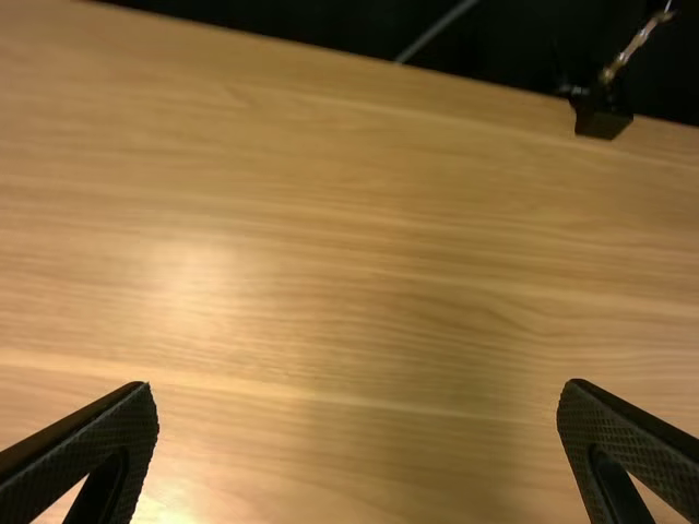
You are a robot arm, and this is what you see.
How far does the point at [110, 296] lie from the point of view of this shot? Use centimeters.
approx. 32 centimeters

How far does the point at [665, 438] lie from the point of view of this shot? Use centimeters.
approx. 6 centimeters

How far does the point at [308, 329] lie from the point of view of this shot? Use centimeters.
approx. 33 centimeters

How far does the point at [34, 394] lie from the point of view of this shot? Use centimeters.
approx. 29 centimeters

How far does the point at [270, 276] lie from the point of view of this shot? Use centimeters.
approx. 35 centimeters

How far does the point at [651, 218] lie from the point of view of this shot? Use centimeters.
approx. 43 centimeters

